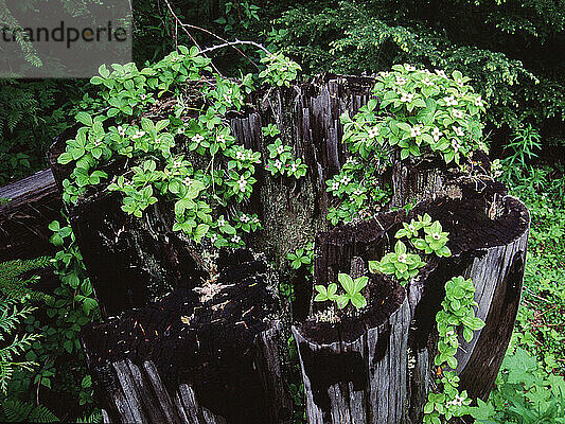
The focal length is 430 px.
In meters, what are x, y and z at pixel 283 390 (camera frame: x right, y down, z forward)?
(0.01, 0.81, 1.97)

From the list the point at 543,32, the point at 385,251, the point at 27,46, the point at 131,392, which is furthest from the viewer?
the point at 543,32

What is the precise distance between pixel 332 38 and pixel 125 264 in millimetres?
3467

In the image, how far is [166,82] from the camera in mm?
2685

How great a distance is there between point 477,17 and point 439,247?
3.43 meters

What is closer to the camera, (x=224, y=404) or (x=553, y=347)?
(x=224, y=404)

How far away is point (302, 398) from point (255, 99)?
1.95m

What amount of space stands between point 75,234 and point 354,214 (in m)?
1.65

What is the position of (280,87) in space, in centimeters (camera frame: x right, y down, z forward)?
(-1, -85, 295)

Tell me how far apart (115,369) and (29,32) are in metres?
2.93

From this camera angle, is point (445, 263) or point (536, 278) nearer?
point (445, 263)

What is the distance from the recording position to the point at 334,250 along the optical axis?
211 centimetres

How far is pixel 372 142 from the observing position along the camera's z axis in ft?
8.26

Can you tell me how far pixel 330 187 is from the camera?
3.09 meters

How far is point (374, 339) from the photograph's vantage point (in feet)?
5.60

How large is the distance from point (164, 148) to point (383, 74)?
1.34 meters

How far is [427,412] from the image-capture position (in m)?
2.11

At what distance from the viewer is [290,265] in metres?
3.27

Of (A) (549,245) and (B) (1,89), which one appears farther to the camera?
(A) (549,245)

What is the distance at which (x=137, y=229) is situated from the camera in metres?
2.23

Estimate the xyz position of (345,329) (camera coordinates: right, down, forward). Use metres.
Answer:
(0.24, 0.46, 1.69)

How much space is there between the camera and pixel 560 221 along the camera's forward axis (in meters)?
4.45

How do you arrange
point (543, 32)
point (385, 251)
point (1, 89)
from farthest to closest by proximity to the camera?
point (543, 32), point (1, 89), point (385, 251)
